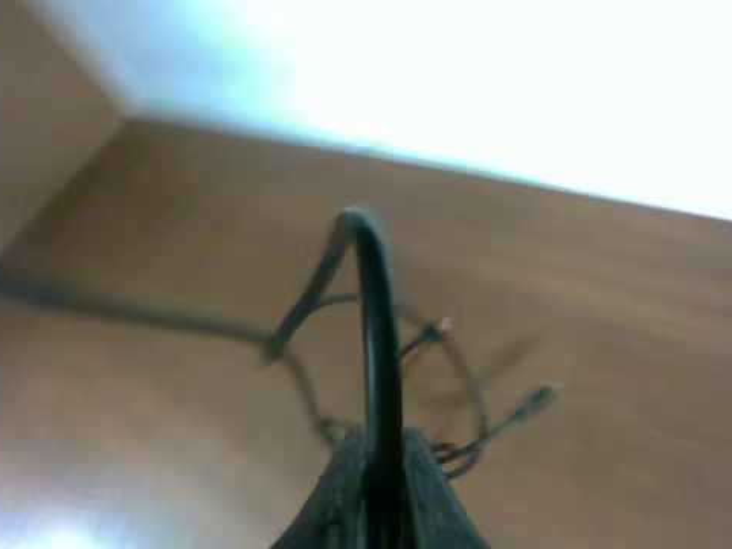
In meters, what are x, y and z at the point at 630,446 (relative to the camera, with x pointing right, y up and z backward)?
(0.224, -0.145, -0.406)

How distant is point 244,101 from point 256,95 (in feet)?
0.132

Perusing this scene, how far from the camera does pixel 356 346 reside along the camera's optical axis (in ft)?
1.798

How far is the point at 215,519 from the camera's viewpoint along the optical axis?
49.1 centimetres

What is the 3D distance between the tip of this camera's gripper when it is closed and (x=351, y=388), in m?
0.436

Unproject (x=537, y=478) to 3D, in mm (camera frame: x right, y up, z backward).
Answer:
(147, -174, -417)

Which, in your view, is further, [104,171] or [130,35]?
[104,171]

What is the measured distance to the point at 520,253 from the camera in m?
0.545

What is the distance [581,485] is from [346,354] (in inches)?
10.29

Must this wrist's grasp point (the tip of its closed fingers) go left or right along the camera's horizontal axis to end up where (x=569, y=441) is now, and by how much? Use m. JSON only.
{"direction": "right", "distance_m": 0.174}

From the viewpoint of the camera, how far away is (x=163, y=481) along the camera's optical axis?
53.3cm

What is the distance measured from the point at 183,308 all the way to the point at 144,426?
0.512ft

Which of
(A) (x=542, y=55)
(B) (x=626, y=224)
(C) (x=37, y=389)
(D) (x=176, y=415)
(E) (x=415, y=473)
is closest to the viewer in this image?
(E) (x=415, y=473)

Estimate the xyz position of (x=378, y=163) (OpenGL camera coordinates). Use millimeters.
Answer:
(19, 157, -701)

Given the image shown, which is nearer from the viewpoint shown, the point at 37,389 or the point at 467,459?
the point at 467,459

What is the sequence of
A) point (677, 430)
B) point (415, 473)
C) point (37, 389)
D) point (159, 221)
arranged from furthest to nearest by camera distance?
point (159, 221)
point (37, 389)
point (677, 430)
point (415, 473)

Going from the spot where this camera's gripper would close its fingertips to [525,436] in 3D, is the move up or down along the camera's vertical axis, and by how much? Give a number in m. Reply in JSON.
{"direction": "down", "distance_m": 0.112}

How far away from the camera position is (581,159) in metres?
0.528

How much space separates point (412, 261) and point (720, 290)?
314 millimetres

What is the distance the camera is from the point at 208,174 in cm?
81.8

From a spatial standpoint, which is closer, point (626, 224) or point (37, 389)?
point (626, 224)

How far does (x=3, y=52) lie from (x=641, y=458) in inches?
41.88

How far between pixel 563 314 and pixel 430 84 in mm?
293

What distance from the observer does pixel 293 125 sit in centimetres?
77.4

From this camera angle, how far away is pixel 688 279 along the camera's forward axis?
46.7 centimetres

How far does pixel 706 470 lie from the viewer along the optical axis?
1.244ft

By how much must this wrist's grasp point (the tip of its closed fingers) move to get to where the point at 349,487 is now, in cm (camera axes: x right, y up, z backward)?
(-0.6, 0.5, 2.6)
